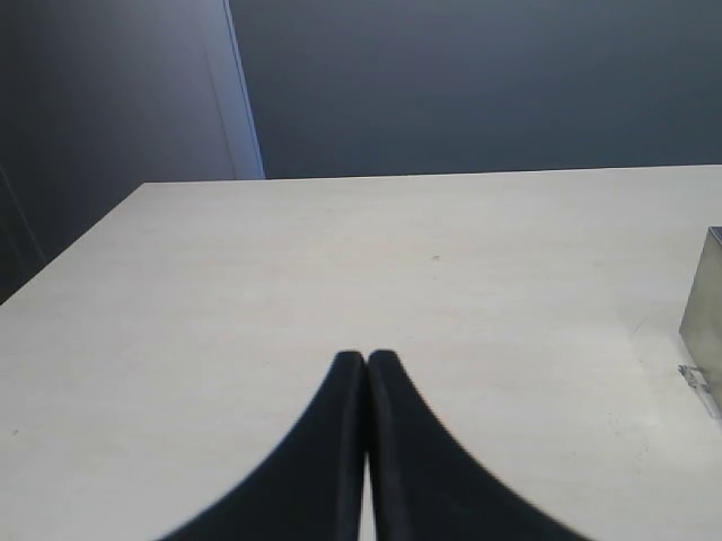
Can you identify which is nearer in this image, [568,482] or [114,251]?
[568,482]

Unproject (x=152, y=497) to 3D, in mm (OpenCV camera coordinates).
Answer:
(-122, 149, 331)

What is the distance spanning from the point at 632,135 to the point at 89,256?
86.8 cm

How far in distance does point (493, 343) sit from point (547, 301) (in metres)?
0.074

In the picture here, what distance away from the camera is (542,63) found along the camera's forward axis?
2.975 feet

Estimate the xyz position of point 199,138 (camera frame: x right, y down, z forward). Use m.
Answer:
(-0.297, -0.200, 1.037)

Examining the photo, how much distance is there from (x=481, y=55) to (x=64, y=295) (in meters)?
0.704

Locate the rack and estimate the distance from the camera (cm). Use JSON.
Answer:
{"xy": [707, 293], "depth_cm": 37.4}

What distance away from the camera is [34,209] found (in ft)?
3.952

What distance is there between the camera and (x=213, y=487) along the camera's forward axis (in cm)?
33.4

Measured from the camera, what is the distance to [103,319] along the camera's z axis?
500 mm

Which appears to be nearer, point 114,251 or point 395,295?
point 395,295

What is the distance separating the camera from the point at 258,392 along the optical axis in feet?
1.316

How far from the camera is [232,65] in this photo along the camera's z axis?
0.956 meters

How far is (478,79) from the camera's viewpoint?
93.0 cm

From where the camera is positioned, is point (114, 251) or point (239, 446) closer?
point (239, 446)

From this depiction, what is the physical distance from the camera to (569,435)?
345mm

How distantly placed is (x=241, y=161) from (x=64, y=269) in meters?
0.512
